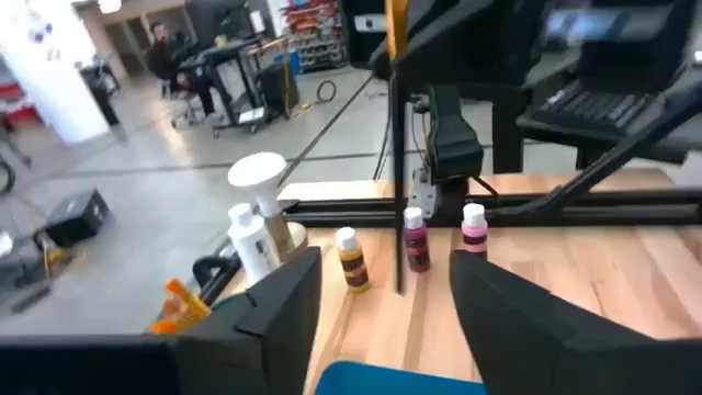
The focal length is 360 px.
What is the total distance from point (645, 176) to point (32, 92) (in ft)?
20.17

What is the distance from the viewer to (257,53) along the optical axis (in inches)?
157.33

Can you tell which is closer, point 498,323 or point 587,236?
point 498,323

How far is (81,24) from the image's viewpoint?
496.1cm

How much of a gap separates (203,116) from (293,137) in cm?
181.4

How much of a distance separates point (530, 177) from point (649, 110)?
260 mm

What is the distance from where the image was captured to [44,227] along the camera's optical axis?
2.58 m

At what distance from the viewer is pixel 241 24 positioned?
3.78m

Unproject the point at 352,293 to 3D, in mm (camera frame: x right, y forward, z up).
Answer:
(-2, 525, -137)

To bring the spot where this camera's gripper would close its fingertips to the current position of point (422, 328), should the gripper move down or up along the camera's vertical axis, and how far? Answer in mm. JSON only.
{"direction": "down", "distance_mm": 143}

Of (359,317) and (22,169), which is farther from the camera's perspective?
(22,169)

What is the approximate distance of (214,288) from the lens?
57.5 centimetres

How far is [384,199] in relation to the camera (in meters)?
0.70

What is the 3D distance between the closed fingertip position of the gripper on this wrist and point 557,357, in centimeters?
5.7

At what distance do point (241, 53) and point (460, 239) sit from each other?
3.96 meters

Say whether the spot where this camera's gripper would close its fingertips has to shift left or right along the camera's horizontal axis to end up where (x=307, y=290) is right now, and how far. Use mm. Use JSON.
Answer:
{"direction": "left", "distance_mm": 21}

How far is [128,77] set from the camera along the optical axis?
5.58 m

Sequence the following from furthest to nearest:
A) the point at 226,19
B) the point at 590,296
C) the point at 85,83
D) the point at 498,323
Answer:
the point at 85,83 → the point at 226,19 → the point at 590,296 → the point at 498,323

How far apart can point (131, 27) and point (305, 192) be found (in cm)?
609.7

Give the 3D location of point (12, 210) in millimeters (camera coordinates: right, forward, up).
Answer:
(-3207, 3300, -89)

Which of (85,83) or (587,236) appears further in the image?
(85,83)

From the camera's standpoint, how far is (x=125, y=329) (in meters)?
1.79

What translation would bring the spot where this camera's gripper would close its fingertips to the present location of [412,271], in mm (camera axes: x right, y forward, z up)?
(79, 428, -88)

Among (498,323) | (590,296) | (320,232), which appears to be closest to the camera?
(498,323)

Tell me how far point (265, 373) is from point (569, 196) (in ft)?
1.89

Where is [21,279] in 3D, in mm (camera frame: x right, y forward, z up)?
(-2258, 2384, -533)

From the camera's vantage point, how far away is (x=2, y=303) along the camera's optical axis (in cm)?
218.9
